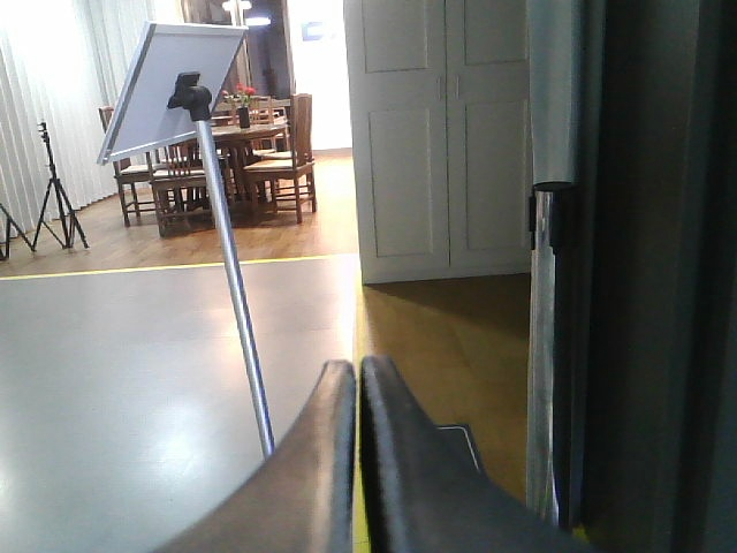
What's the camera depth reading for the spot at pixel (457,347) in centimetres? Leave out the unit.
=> 228.8
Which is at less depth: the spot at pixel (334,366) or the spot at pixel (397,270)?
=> spot at pixel (334,366)
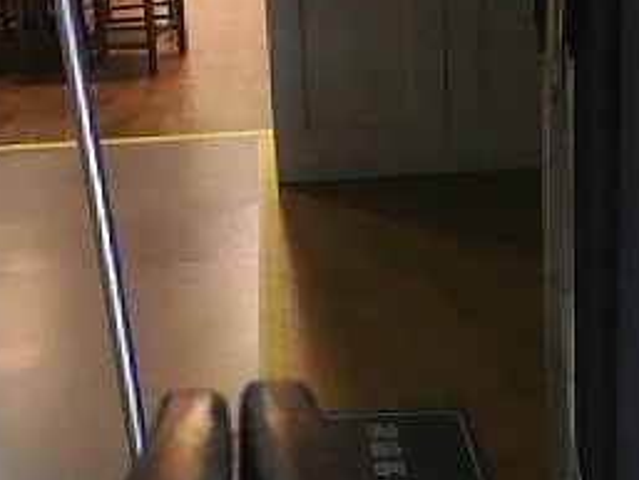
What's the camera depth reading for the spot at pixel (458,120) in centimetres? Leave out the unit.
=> 341.2
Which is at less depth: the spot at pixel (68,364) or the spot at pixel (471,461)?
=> spot at pixel (471,461)
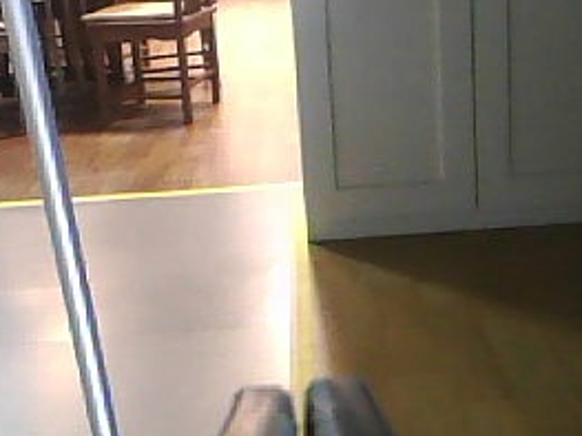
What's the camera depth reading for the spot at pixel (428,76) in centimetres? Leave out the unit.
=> 291.8
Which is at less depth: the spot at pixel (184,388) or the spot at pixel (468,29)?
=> spot at pixel (184,388)
